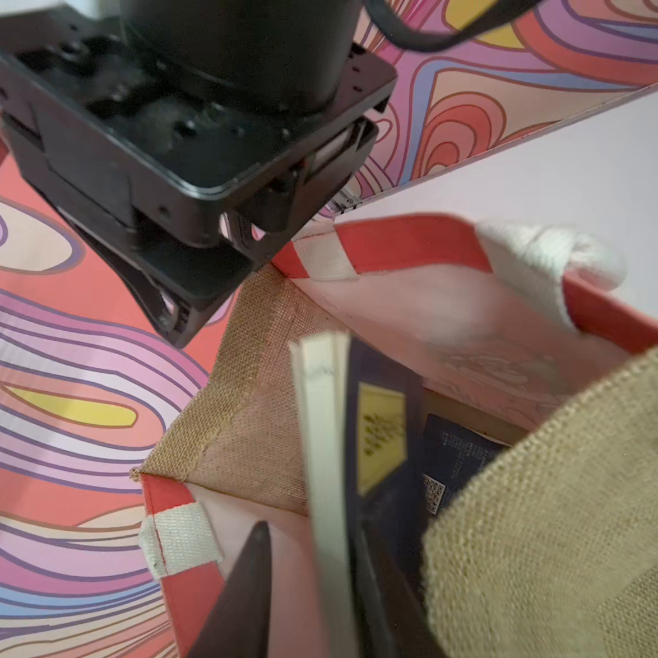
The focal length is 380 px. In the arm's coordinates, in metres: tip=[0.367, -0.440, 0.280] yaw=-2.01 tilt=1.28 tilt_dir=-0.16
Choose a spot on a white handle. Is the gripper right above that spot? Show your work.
White handle: pixel (544, 256)
Going straight down, the gripper lands at: (590, 620)
Error right in the picture ≈ 0.074 m (measured in the arm's xy plane; from this camera angle, the point appears left of the landing spot)
Error up in the picture ≈ 0.062 m
Picture right, in the arm's axes = (cos(yaw), sin(yaw)) = (cos(-2.01), sin(-2.01)) = (-0.425, -0.905)
Picture up, in the arm's axes = (-sin(yaw), cos(yaw)) = (0.905, -0.425)
Move = error right × picture right + error up × picture up = 0.074 × (-0.425, -0.905) + 0.062 × (0.905, -0.425) = (0.025, -0.093) m
Target = tip + move = (0.367, -0.440) + (0.025, -0.093) = (0.392, -0.533) m
Length of the move = √(0.025² + (-0.093)²) = 0.096 m
Lined up (within 0.02 m)? 0.096 ≥ 0.02, so no
